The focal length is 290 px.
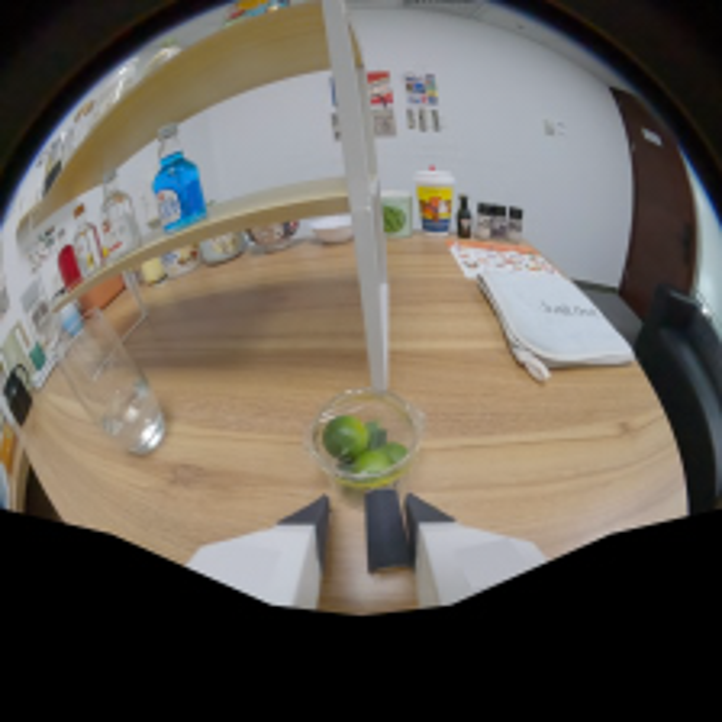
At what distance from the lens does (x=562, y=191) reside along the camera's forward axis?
1.364 meters

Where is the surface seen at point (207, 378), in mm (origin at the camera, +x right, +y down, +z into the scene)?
(-167, 17, 275)

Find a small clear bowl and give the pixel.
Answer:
[369, 423]

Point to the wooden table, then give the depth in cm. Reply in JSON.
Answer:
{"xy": [243, 346], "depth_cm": 31.2}

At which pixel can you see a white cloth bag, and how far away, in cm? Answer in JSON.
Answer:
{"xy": [556, 314], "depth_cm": 27.1}

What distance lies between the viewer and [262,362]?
0.938 ft

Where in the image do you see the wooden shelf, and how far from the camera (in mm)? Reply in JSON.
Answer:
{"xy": [243, 217], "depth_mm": 142}

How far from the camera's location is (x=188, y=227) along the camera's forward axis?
0.514 ft

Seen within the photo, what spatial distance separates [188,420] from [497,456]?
272 mm

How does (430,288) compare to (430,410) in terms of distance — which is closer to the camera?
(430,410)

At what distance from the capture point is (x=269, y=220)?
5.67 inches

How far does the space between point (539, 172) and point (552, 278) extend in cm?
185.3

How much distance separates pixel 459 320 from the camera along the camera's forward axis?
0.309 m

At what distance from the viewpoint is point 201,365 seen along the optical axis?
0.294m

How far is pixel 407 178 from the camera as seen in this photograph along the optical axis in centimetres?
155.0

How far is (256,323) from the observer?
13.65 inches

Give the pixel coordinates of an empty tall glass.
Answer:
(114, 388)

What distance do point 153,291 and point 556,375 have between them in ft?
2.642

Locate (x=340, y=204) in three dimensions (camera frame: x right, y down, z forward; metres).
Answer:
(-0.012, -0.087, 0.136)

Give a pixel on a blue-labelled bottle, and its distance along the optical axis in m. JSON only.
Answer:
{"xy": [178, 188], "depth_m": 0.140}

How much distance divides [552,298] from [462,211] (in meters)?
0.313

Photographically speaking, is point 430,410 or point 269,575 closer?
point 269,575

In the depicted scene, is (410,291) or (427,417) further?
(410,291)
